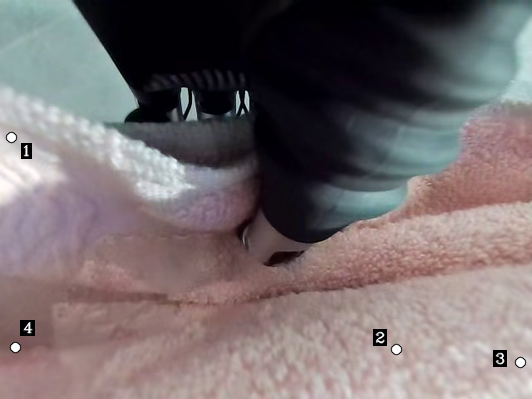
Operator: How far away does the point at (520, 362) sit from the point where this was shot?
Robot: 8 centimetres.
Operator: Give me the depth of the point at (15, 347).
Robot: 12 centimetres.
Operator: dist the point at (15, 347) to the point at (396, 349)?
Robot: 17 centimetres.
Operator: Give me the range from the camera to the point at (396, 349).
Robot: 11 centimetres.
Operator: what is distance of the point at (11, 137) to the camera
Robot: 11 centimetres.
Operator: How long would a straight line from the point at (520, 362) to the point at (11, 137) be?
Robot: 22 centimetres.
